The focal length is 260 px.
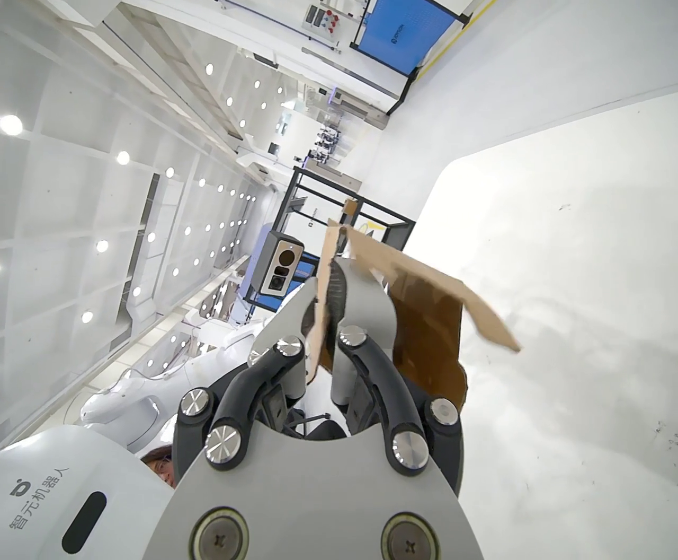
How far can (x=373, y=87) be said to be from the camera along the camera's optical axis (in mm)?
3584

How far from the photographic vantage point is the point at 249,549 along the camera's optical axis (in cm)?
4.6

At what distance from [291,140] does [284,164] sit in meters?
0.527

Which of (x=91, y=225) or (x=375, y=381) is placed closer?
(x=375, y=381)

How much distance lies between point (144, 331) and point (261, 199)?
12.422 ft

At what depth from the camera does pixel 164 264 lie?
196.29 inches

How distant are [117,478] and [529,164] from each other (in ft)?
2.466

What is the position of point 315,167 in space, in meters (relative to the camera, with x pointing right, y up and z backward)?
(-0.079, 1.939, -4.605)

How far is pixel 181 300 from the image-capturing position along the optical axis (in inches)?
232.07

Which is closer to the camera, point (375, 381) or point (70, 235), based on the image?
point (375, 381)

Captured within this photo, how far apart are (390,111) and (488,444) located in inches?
196.73

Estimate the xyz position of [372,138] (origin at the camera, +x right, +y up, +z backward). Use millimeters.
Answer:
(947, 2417, -4440)

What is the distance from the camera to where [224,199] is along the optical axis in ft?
19.827

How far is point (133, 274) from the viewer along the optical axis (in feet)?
14.874

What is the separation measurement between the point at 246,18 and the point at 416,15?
77.70 inches

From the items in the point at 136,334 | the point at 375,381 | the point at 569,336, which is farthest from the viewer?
the point at 136,334

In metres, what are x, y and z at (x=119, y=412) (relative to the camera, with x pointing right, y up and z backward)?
(-0.382, -0.267, -0.482)

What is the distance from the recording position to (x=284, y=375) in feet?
0.267

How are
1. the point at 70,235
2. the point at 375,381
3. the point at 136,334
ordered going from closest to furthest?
the point at 375,381 < the point at 70,235 < the point at 136,334

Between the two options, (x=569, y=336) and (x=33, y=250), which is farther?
(x=33, y=250)

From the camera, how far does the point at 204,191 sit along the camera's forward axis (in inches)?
213.12

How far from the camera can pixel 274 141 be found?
5.530 metres

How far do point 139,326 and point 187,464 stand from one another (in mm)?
6031
